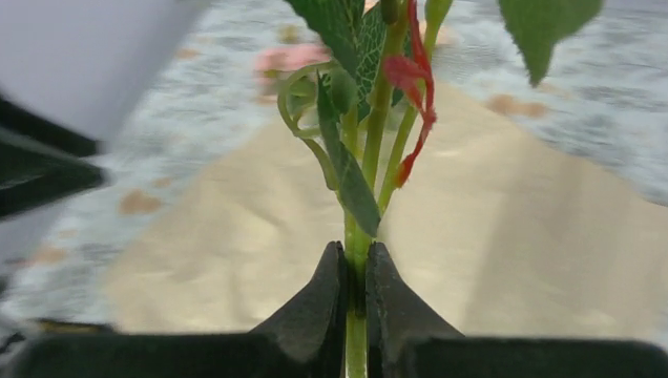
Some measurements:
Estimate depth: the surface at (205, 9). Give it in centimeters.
Maybe 91.4cm.
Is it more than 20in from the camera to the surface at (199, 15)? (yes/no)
yes
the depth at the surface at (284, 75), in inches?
26.3in from the camera.
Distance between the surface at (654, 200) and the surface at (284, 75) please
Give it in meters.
Around 0.496m, point to point.
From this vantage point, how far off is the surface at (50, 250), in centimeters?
Depth: 72.6cm.
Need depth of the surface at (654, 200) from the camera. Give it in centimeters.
46.2cm from the camera.
